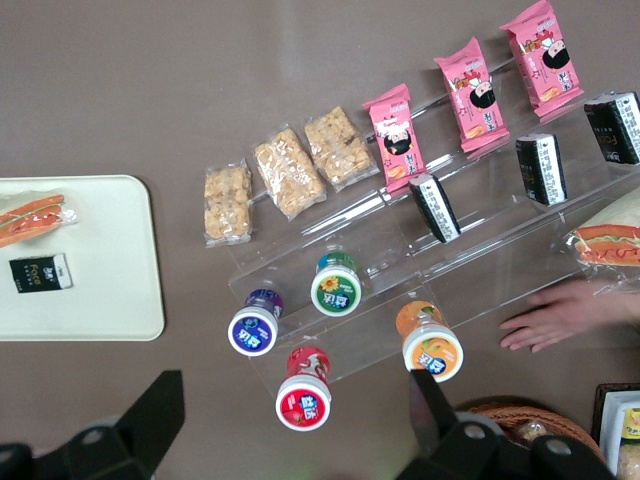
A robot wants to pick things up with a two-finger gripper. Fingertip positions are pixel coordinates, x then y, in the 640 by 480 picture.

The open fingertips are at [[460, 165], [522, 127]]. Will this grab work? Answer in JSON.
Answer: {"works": false, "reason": "off_balance"}

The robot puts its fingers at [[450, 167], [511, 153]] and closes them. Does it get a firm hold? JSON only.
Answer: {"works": false, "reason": "slips"}

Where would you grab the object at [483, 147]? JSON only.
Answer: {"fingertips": [[437, 104], [503, 114]]}

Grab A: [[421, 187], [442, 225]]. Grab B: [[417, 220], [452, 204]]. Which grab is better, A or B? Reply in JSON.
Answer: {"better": "B", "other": "too_narrow"}

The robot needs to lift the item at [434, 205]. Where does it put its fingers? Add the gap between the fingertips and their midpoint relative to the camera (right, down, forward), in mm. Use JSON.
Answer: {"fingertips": [[411, 216], [452, 196]], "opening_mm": 52, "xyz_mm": [126, -40, 451]}

